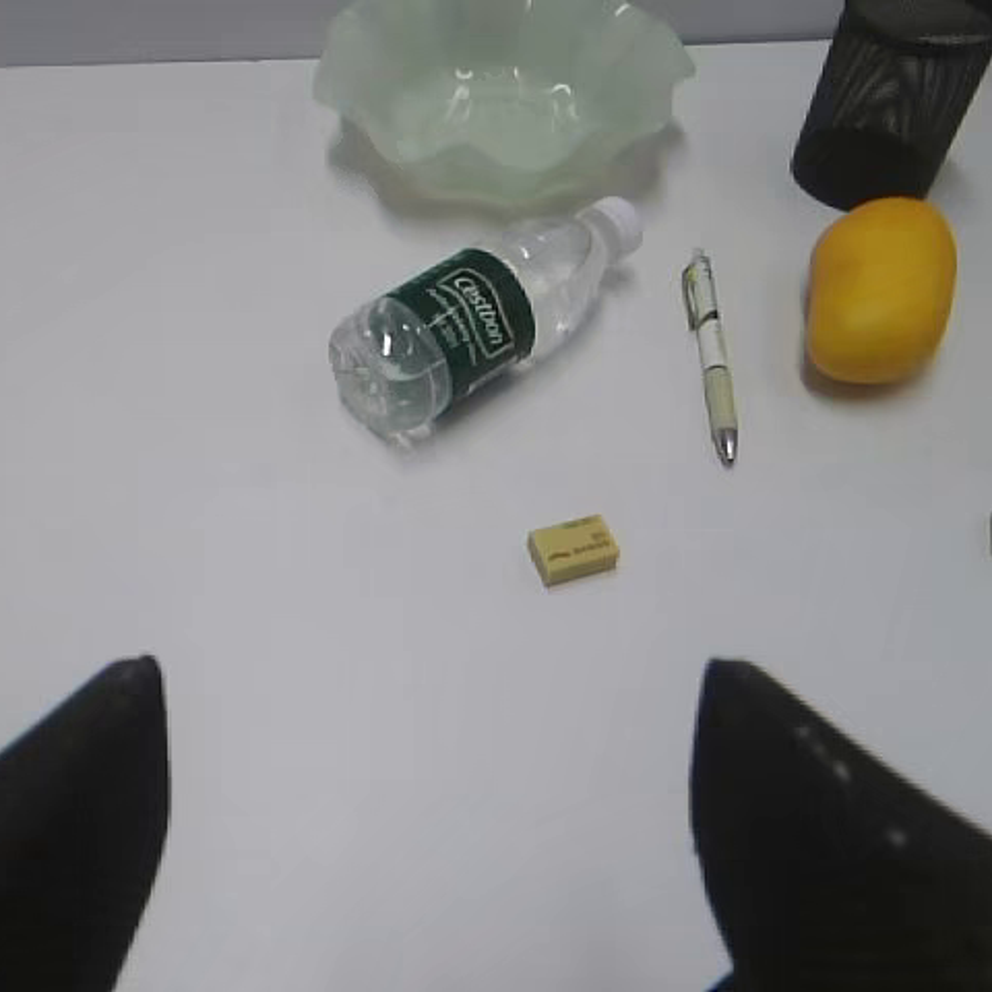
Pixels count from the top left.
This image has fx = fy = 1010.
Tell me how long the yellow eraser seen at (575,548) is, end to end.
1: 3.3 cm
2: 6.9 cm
1
